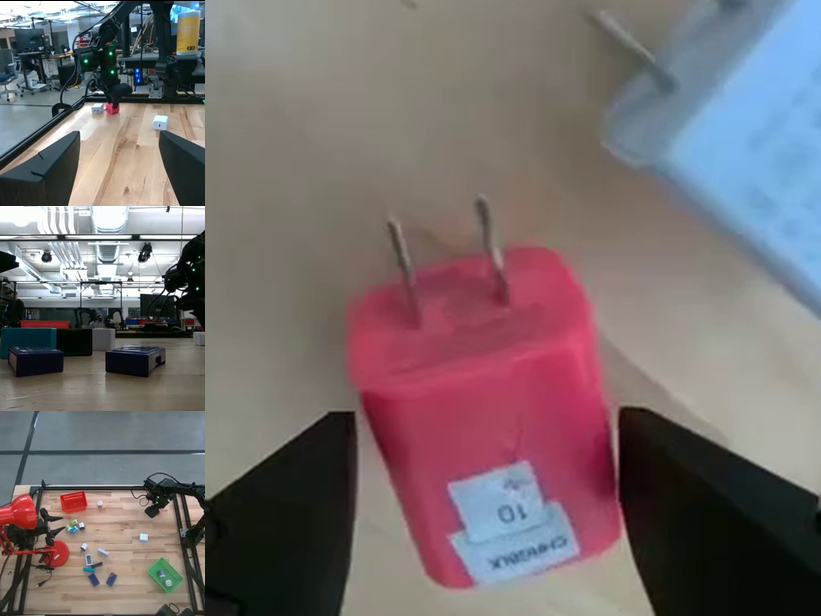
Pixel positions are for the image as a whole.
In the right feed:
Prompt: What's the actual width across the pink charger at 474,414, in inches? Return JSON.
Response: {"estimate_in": 1.3}

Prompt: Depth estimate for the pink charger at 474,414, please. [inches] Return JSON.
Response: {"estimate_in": 3.9}

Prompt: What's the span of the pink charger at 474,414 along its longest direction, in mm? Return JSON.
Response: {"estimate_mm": 49}

